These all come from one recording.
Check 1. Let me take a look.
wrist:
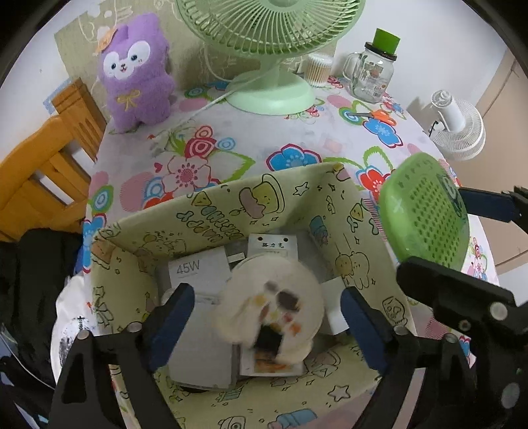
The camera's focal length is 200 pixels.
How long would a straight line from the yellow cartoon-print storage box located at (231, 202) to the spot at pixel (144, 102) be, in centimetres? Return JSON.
{"value_cm": 28.0}
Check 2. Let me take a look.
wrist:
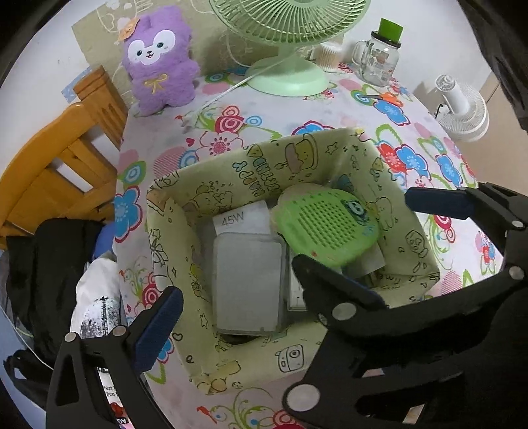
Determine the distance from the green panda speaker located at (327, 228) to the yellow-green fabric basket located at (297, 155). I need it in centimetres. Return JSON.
{"value_cm": 6.6}
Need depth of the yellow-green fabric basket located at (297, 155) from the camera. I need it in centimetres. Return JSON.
{"value_cm": 16.4}
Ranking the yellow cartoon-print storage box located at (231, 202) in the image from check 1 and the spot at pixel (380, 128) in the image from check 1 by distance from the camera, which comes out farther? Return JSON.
{"value": "spot at pixel (380, 128) in the image from check 1"}
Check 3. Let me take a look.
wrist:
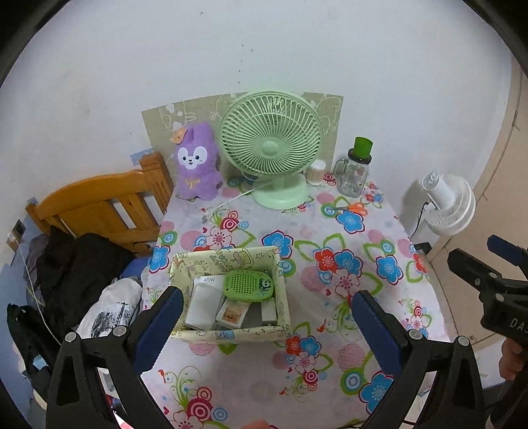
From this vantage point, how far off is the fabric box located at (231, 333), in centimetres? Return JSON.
{"value_cm": 26.2}
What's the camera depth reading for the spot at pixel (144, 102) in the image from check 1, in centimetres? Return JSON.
{"value_cm": 24.0}
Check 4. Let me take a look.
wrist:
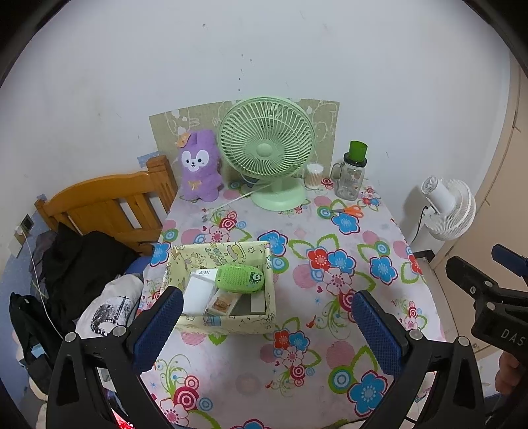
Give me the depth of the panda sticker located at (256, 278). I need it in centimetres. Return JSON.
{"value_cm": 37.6}
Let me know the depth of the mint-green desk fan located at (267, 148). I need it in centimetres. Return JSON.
{"value_cm": 39.7}
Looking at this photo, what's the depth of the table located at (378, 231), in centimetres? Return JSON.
{"value_cm": 51.8}
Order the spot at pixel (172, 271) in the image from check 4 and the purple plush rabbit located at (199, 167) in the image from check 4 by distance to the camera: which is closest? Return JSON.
{"value": "spot at pixel (172, 271) in the image from check 4"}
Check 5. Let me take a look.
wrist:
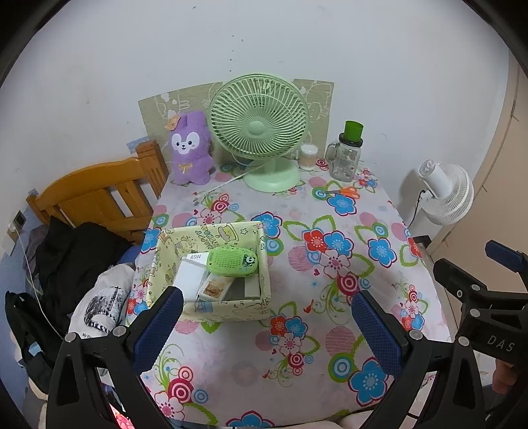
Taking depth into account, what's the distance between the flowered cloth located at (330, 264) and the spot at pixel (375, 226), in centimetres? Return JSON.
{"value_cm": 17.9}
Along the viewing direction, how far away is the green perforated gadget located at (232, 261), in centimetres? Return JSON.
{"value_cm": 35.3}
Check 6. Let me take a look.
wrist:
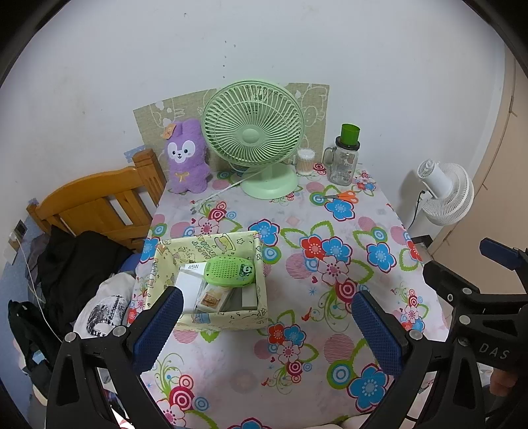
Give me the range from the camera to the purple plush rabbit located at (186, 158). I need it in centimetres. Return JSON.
{"value_cm": 51.7}
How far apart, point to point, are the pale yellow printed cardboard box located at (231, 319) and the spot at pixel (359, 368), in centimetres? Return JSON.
{"value_cm": 24.7}
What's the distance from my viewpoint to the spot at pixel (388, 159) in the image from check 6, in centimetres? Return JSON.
{"value_cm": 68.0}
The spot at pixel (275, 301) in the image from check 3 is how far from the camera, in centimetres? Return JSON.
{"value_cm": 34.8}
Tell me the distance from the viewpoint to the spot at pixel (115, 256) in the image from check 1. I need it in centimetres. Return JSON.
{"value_cm": 12.1}
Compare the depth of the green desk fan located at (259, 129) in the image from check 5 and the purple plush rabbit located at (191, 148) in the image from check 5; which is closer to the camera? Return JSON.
{"value": "green desk fan"}
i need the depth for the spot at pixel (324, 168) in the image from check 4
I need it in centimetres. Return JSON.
{"value_cm": 68.1}
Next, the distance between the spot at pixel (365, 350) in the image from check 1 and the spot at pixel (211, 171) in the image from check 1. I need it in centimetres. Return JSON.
{"value_cm": 24.5}
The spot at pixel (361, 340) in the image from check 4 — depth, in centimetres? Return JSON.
{"value_cm": 32.5}
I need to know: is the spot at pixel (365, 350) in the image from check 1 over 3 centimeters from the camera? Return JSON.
{"value": true}
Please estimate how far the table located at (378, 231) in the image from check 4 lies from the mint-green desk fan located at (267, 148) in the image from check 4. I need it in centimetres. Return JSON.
{"value_cm": 38.4}
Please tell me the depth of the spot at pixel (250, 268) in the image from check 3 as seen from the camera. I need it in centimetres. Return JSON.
{"value_cm": 39.5}
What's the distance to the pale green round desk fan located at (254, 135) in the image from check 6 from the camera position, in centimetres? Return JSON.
{"value_cm": 36.9}
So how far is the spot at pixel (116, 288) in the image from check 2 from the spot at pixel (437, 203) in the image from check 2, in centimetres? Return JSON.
{"value_cm": 54.2}
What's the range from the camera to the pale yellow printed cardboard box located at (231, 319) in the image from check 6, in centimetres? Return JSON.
{"value_cm": 26.7}
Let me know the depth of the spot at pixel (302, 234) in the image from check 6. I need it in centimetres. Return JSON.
{"value_cm": 47.4}
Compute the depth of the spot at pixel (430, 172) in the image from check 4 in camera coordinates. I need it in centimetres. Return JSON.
{"value_cm": 68.2}
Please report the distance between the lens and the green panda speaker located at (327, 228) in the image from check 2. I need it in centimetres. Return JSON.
{"value_cm": 15.6}
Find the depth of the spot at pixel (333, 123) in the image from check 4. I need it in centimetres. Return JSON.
{"value_cm": 55.8}
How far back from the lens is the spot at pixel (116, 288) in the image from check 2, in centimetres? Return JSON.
{"value_cm": 35.5}
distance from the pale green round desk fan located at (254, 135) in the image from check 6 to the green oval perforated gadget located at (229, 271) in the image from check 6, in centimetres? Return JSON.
{"value_cm": 26.4}
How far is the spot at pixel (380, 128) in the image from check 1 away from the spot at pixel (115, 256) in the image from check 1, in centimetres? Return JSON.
{"value_cm": 44.5}
